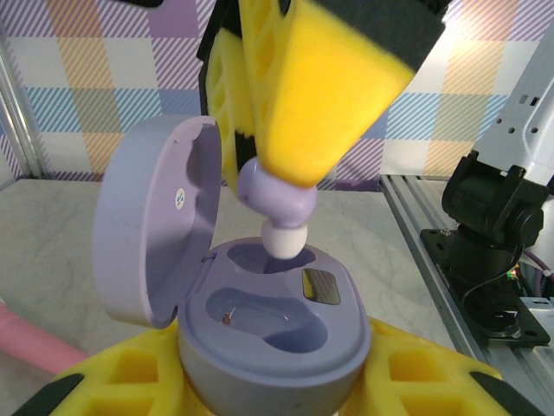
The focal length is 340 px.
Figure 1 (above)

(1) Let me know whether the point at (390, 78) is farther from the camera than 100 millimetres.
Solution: no
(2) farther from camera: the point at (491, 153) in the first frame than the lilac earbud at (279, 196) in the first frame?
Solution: yes
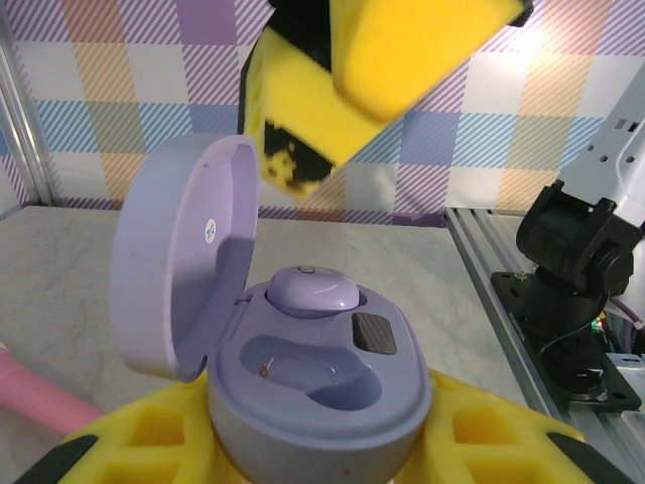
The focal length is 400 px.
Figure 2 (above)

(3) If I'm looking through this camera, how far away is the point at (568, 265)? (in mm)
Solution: 334 millimetres.
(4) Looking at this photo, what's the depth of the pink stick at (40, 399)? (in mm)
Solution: Depth: 300 millimetres.
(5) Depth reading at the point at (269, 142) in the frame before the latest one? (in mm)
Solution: Depth: 77 millimetres.
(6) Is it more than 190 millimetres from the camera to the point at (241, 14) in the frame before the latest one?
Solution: no
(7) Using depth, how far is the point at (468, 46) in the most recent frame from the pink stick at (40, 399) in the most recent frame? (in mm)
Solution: ~364 millimetres
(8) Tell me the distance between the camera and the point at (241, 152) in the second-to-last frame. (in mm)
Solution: Estimated at 94 millimetres.
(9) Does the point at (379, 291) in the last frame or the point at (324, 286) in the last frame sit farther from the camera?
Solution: The farther one is the point at (379, 291) in the last frame.
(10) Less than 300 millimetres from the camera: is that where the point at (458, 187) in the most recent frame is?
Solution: no
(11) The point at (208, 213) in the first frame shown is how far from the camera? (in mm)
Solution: 100 millimetres or so.
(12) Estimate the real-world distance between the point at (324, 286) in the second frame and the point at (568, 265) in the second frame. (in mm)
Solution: roughly 327 millimetres
